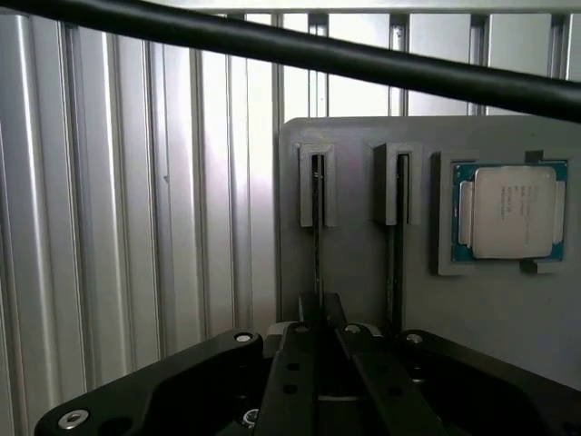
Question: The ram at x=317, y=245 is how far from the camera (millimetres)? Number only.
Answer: 171

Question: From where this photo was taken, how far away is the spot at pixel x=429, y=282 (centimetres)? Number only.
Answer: 18

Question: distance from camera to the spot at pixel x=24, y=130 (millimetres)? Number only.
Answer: 177

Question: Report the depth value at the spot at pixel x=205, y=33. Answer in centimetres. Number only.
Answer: 7

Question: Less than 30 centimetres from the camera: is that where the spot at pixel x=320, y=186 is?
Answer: Yes

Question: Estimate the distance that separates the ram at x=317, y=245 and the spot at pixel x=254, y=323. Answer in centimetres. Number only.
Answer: 5

